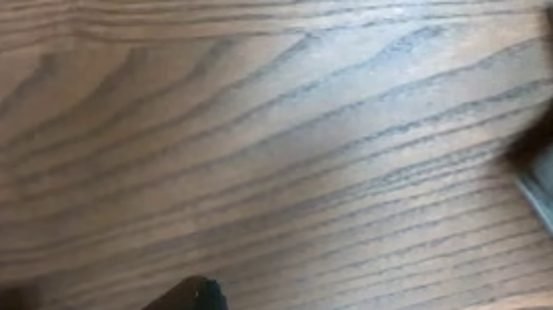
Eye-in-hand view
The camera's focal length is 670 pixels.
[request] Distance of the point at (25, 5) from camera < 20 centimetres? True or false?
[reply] False
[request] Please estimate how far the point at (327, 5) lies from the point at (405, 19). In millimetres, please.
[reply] 32 millimetres
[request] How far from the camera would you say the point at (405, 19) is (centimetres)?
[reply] 26.3 centimetres
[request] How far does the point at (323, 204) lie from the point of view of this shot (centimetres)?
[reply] 27.1 centimetres
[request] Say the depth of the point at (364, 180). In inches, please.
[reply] 10.6 inches
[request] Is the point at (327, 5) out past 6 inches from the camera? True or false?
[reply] True
